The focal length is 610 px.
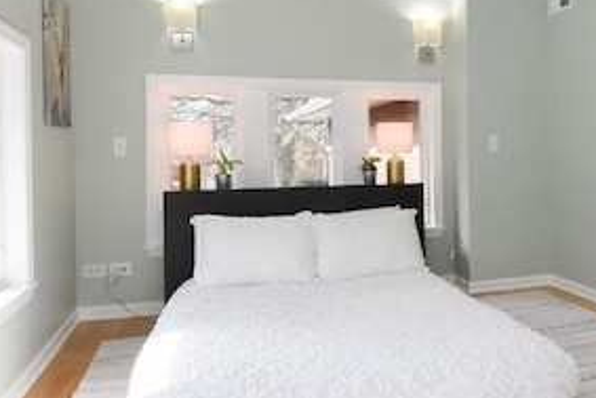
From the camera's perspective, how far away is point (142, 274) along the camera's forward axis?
14.6 feet

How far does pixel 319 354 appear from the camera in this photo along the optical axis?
229cm

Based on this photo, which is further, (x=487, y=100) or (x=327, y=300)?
(x=487, y=100)

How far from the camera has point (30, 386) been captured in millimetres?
3247

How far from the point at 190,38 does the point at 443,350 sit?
293 cm

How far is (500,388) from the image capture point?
212cm

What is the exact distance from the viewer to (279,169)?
4.59 meters

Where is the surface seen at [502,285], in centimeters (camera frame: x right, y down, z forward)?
(151, 65, 436)

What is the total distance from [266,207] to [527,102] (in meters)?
2.06

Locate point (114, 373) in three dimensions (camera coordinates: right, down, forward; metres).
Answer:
(-0.83, 0.83, 3.33)

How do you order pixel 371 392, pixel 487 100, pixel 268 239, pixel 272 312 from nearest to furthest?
pixel 371 392
pixel 272 312
pixel 268 239
pixel 487 100

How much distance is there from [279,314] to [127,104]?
2.13m

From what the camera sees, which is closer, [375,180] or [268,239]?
[268,239]

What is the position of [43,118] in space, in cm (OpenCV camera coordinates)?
(-125, -43, 352)

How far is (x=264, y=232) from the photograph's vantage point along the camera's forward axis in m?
3.64

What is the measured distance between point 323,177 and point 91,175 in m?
1.51

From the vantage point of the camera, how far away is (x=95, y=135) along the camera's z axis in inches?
171

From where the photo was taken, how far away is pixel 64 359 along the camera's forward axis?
3645 mm

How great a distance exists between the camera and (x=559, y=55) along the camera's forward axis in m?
4.15

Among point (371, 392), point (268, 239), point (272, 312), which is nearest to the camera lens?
point (371, 392)

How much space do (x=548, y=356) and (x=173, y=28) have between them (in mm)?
3240

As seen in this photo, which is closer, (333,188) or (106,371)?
(106,371)

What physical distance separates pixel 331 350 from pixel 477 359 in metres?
0.53
